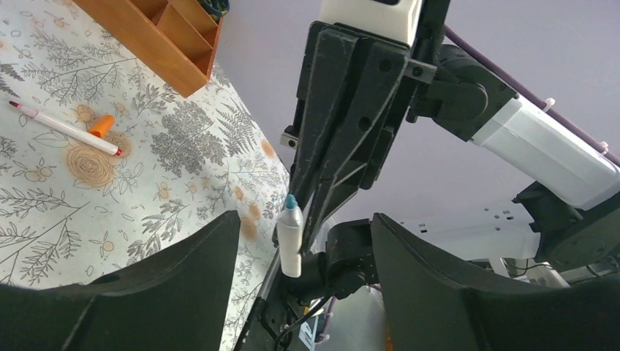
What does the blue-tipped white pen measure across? about 0.013m
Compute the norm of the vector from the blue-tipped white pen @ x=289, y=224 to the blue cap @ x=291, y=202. about 0.012m
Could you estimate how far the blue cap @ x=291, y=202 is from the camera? about 0.168m
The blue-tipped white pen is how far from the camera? about 0.163m
